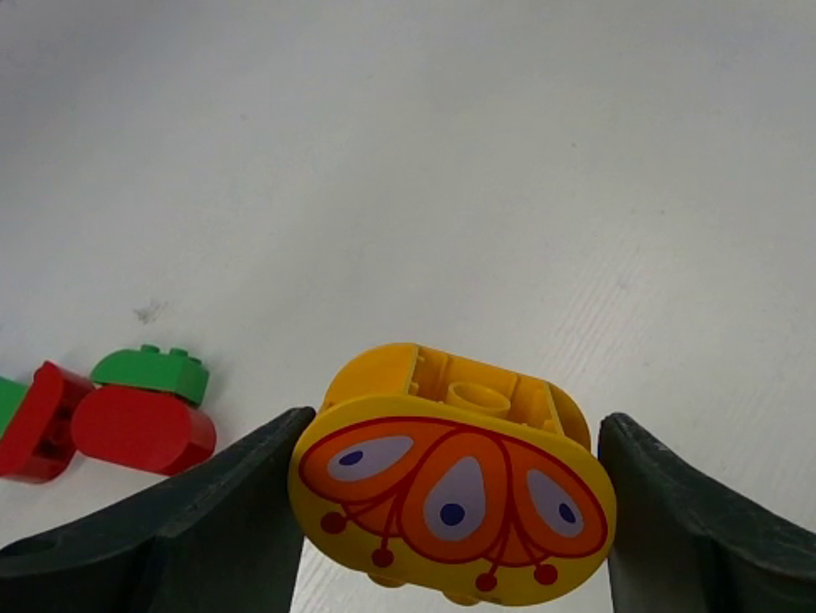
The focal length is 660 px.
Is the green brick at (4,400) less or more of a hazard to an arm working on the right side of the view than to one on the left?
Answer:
Less.
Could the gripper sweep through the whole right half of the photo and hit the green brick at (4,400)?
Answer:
No.
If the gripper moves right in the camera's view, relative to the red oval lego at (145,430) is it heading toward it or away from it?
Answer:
Away from it.
